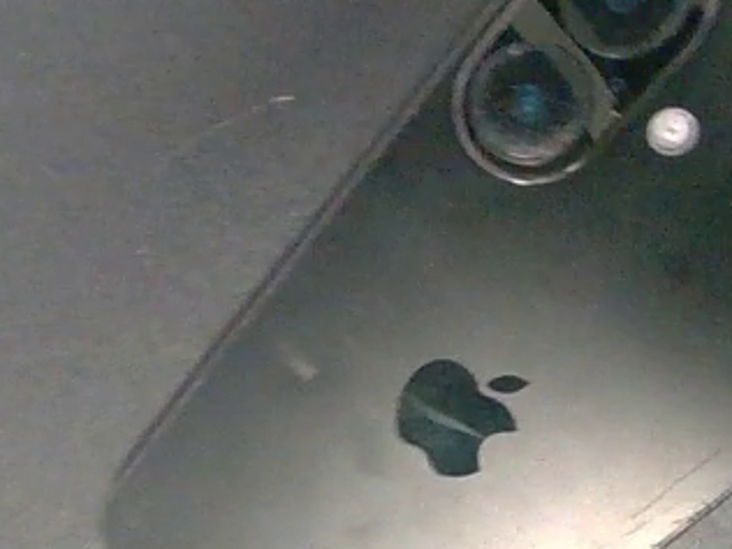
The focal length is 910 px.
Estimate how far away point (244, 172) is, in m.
0.15
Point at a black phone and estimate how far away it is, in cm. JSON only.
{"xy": [665, 216], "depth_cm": 12.7}
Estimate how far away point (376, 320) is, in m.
0.15
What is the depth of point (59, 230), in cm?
16.8
